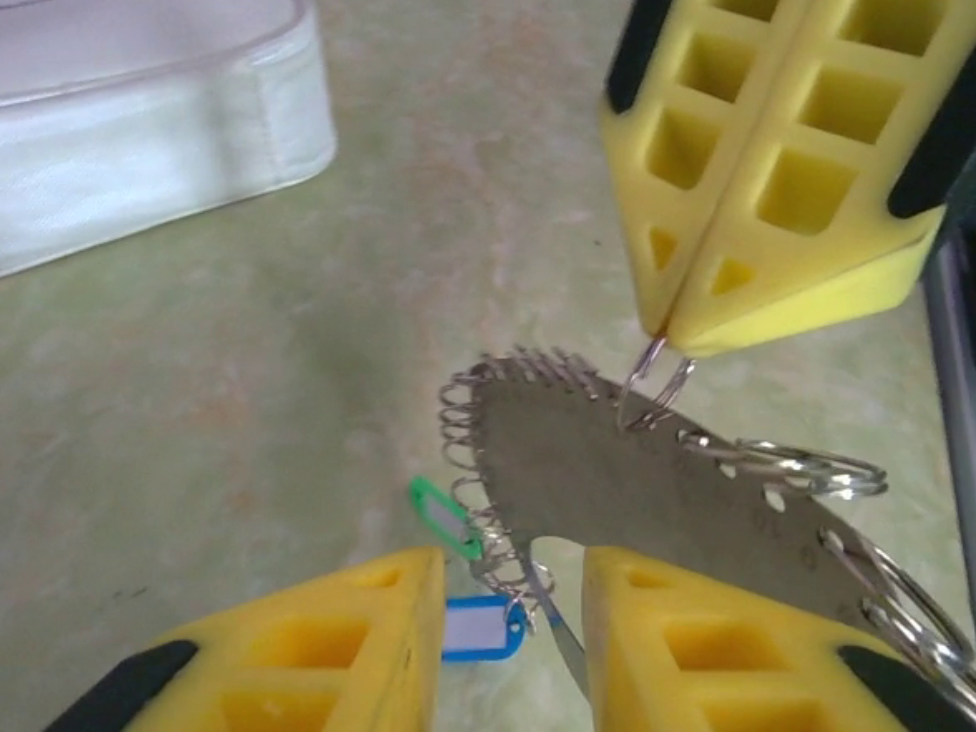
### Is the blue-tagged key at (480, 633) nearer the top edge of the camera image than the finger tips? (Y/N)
N.

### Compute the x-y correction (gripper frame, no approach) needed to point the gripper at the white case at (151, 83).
18.0 cm to the left, 2.4 cm up.

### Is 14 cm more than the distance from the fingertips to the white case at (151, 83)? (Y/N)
N.

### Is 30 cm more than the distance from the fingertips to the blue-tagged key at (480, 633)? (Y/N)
Y.

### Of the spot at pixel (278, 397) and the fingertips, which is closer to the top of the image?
The spot at pixel (278, 397).

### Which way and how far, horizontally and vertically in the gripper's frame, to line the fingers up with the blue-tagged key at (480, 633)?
1.2 cm to the left, 15.1 cm down.

